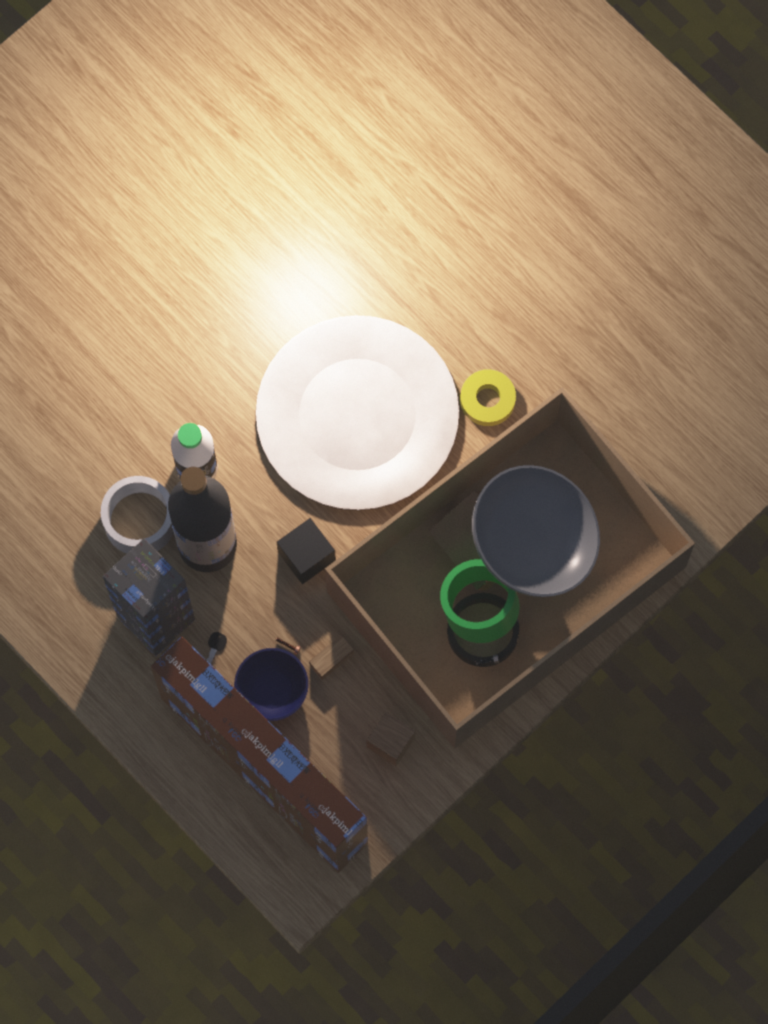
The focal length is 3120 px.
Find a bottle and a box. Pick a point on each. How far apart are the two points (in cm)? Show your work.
Bottle: pixel (193, 449), depth ≈ 389.6 cm
Box: pixel (260, 755), depth ≈ 372.8 cm
Offset in the image plane ≈ 38.0 cm
Depth offset = 389.6 − 372.8 = 16.8 cm
Straight-line distance = √(offset in the image plane² + depth offset²) = √(38.0² + 16.8²) = 41.5 cm
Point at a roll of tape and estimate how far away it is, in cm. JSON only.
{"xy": [460, 650], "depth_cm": 393.0}
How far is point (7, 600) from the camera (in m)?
3.976
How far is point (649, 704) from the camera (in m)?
4.710
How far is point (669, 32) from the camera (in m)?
5.005
